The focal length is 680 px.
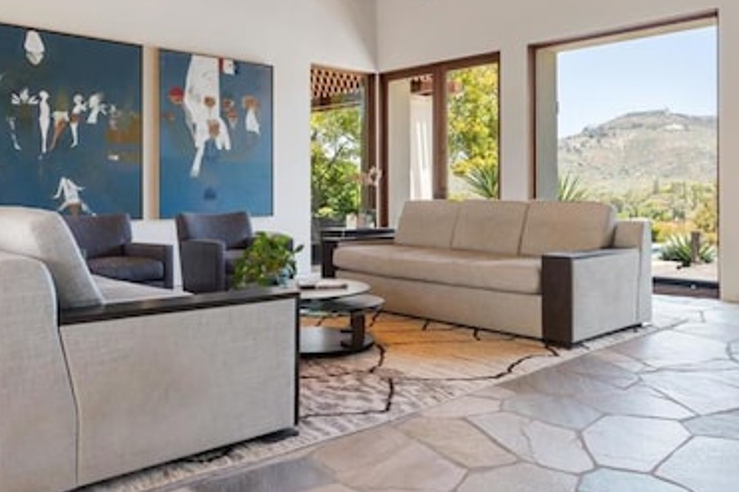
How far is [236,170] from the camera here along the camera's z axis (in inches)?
269

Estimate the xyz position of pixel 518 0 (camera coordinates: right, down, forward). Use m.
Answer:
(1.55, -2.54, 6.84)

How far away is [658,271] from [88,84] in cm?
568

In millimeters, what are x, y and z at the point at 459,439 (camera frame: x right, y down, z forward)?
(344, 732, 2658)

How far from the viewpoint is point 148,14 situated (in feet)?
20.3

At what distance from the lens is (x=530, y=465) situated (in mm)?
2409

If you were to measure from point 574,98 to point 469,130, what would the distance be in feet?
4.01

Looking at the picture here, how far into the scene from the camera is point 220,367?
2410 millimetres

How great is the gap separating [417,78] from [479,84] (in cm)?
92

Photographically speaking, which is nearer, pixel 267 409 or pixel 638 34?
pixel 267 409

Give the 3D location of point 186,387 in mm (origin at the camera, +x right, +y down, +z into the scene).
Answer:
(-610, 466, 2337)

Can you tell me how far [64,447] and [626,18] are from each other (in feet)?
18.9

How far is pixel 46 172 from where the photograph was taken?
560cm

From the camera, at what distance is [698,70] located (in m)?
6.24

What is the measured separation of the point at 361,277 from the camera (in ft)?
18.1

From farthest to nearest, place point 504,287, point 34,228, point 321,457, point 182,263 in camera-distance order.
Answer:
point 182,263, point 504,287, point 321,457, point 34,228

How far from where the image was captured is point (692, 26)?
19.2ft

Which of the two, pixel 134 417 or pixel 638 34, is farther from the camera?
pixel 638 34

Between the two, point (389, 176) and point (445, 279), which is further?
point (389, 176)

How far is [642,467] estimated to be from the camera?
7.80ft

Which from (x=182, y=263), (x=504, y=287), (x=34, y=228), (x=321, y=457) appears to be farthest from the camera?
(x=182, y=263)

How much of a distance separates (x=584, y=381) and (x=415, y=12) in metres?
5.59

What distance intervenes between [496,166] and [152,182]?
11.7 feet
